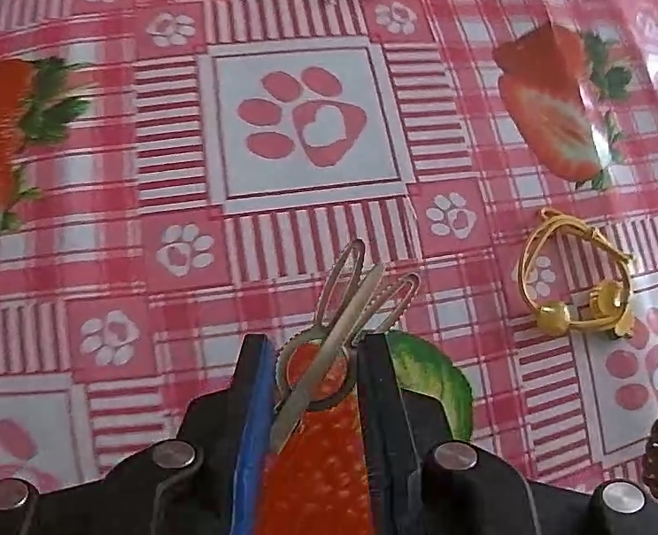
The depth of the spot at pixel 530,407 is 192 mm.
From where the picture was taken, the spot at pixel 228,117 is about 199 mm away.
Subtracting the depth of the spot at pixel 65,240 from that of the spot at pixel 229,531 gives -112 mm.
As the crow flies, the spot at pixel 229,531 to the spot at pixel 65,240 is 145 mm.
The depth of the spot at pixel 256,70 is 206 mm.
